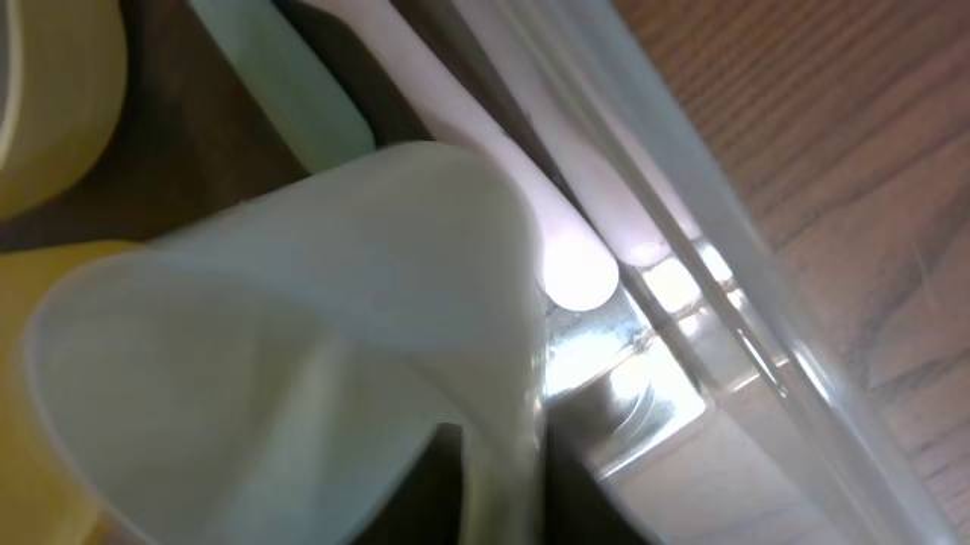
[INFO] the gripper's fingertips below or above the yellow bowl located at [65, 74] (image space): Below.
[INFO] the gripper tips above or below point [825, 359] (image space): Below.
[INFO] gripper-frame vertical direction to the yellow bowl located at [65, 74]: Up.
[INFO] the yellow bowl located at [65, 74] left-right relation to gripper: Left.
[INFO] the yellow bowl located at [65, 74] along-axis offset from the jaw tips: 4.6 cm.
